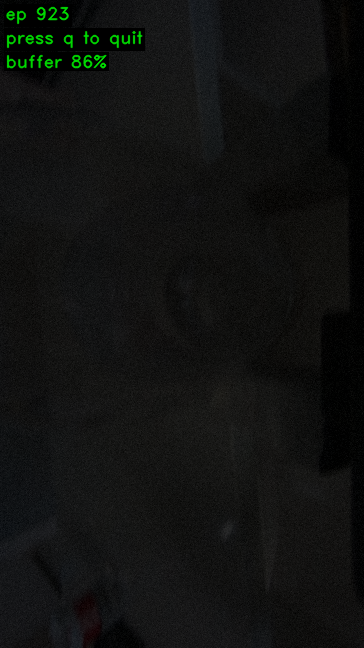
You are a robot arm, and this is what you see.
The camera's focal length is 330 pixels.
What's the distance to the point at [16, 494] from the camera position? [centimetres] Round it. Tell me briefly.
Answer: It's 168 centimetres away.
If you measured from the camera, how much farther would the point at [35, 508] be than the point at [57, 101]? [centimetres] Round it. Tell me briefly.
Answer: Just about 122 centimetres.
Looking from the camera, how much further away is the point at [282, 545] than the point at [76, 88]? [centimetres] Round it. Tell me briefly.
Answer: My estimate is 66 centimetres.
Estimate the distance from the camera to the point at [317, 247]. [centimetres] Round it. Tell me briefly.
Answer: Its depth is about 107 centimetres.
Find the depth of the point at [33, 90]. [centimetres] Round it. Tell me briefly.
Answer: Depth: 50 centimetres.
